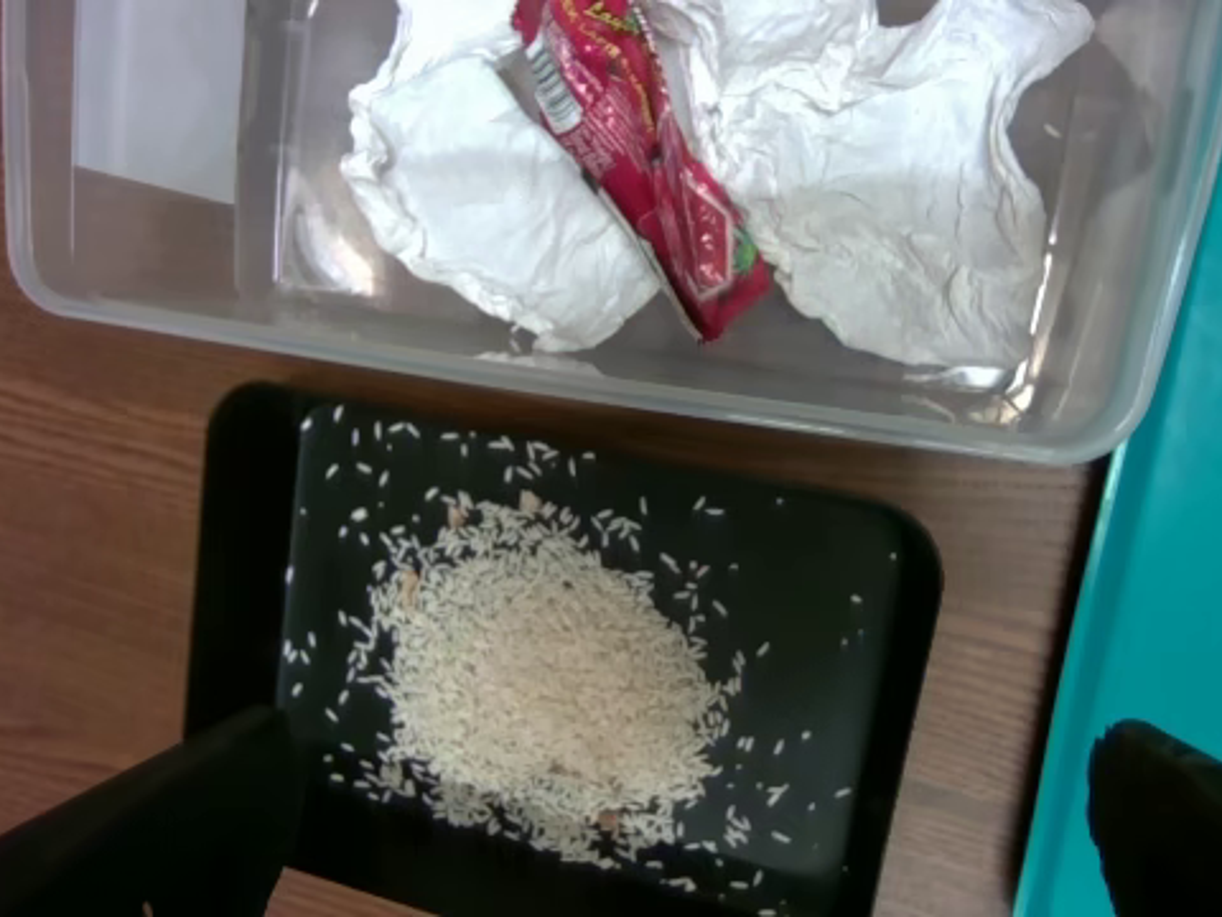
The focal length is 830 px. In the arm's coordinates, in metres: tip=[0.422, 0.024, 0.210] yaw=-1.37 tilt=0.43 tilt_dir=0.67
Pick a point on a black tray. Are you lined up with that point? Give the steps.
Black tray: pixel (818, 548)
Spot straight below the gripper: (812, 510)
Offset right in the picture ≈ 0.003 m
Offset up in the picture ≈ -0.015 m
Picture right, in the arm's axes = (cos(yaw), sin(yaw)) = (cos(-1.37), sin(-1.37)) = (0.199, -0.980)
Picture up, in the arm's axes = (-sin(yaw), cos(yaw)) = (0.980, 0.199)
Move = offset right × picture right + offset up × picture up = 0.003 × (0.199, -0.980) + (-0.015) × (0.980, 0.199) = (-0.014, -0.006) m
New position = tip + move = (0.422, 0.024) + (-0.014, -0.006) = (0.408, 0.018) m
Length of the move = √((-0.014)² + (-0.006)²) = 0.015 m
Lined up (within 0.02 m)? 0.015 < 0.02, so yes
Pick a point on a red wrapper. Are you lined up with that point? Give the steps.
Red wrapper: pixel (591, 59)
Spot straight below the gripper: (812, 510)
Offset right in the picture ≈ -0.072 m
Offset up in the picture ≈ 0.149 m
Picture right, in the arm's axes = (cos(yaw), sin(yaw)) = (cos(-1.37), sin(-1.37)) = (0.199, -0.980)
Picture up, in the arm's axes = (-sin(yaw), cos(yaw)) = (0.980, 0.199)
Move = offset right × picture right + offset up × picture up = -0.072 × (0.199, -0.980) + 0.149 × (0.980, 0.199) = (0.132, 0.100) m
New position = tip + move = (0.422, 0.024) + (0.132, 0.100) = (0.554, 0.124) m
Length of the move = √(0.132² + 0.100²) = 0.166 m
Lined up (within 0.02 m)? 0.166 ≥ 0.02, so no
